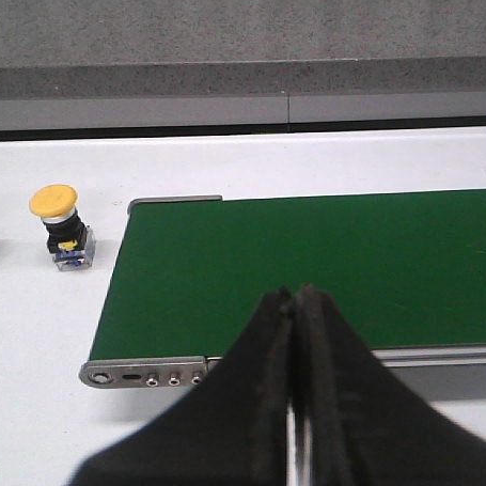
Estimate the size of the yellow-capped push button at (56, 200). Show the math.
Physical size ~ 3.8 cm
Edges: (29, 204), (76, 198)
Size in the image = sqrt((76 - 29)**2 + (204 - 198)**2) = 47 px
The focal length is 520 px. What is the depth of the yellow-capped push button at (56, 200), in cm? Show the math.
Depth = focal length * physical size / size in the image = 520 * 3.8 / 47 = 42.0 cm
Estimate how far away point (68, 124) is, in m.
0.628
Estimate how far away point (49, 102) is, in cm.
60.3
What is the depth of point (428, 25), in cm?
62.4
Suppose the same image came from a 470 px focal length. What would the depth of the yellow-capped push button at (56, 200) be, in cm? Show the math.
Depth = focal length * physical size / size in the image = 470 * 3.8 / 47 = 38.0 cm
